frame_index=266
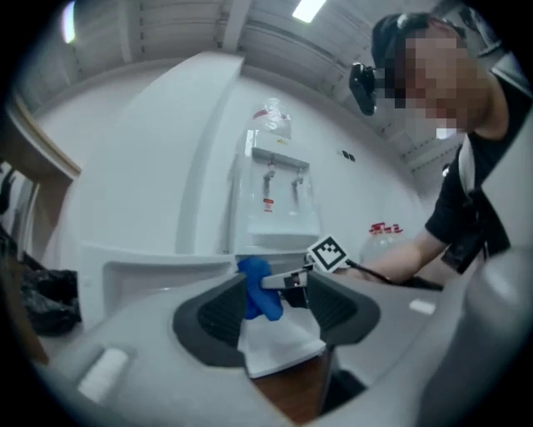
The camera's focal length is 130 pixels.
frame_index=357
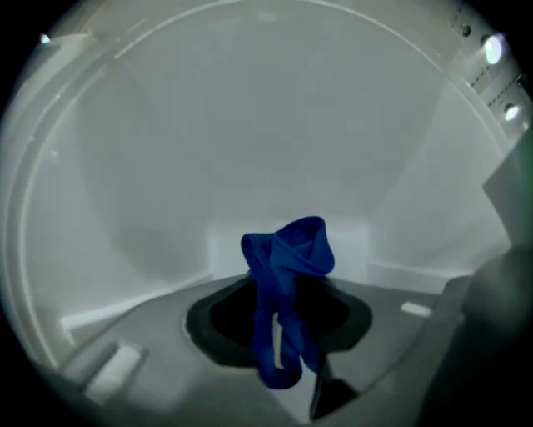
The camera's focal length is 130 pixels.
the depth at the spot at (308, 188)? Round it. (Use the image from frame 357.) About 16 cm from the camera.
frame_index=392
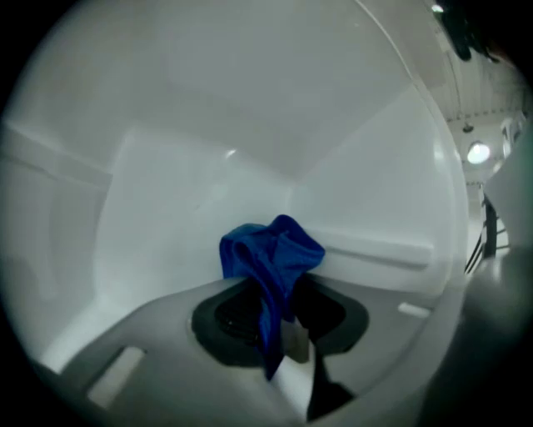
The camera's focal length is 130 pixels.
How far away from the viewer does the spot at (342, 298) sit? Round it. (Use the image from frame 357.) Roughly 5 cm from the viewpoint.
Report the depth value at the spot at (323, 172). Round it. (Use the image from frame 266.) That's 91 cm.
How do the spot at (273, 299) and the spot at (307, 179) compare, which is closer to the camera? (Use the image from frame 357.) The spot at (273, 299) is in front.
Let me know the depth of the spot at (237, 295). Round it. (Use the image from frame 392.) It's roughly 7 cm from the lens.
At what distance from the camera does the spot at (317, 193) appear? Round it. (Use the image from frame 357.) Estimated at 16 cm.
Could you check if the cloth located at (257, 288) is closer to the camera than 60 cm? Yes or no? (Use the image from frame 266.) yes
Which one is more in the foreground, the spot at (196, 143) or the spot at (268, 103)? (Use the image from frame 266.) Closer: the spot at (196, 143)
